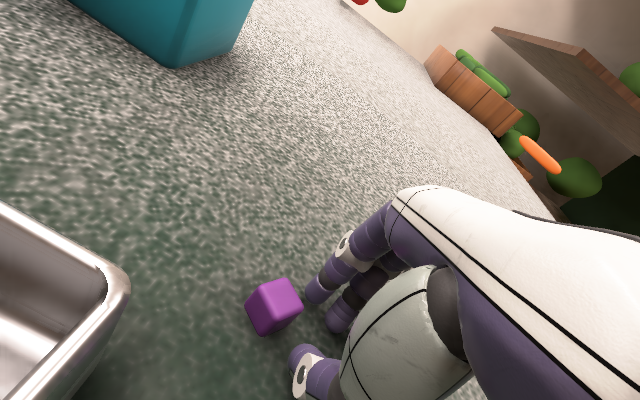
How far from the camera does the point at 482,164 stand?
2.616ft

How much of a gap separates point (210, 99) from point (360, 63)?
1.970 feet

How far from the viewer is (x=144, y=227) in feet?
0.537

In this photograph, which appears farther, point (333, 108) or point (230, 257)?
point (333, 108)

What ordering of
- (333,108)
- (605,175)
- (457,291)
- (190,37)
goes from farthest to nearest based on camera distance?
(605,175)
(333,108)
(190,37)
(457,291)

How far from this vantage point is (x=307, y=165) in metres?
0.301

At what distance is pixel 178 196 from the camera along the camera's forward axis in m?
0.190

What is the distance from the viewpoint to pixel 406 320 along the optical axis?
78 millimetres

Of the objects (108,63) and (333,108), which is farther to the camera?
(333,108)

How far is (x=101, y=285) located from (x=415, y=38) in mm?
2521

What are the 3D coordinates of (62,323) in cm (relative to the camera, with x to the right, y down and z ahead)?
(-8.4, 4.0, 10.7)

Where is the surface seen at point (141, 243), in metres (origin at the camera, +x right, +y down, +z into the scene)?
(-0.085, 0.021, 0.157)

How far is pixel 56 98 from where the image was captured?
188mm

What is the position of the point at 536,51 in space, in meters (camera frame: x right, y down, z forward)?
(1.039, -0.712, 1.578)

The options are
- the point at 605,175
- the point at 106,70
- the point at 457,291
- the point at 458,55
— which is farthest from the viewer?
the point at 605,175

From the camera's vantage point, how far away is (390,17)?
7.216 ft

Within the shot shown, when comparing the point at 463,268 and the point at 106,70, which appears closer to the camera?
the point at 463,268

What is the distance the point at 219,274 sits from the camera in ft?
0.557

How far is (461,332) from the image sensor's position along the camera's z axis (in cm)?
7.0

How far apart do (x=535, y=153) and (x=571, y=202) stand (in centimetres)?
198.3

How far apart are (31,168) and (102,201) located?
1.27 inches

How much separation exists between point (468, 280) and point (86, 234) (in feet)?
0.506

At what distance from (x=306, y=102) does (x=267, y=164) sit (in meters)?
0.174
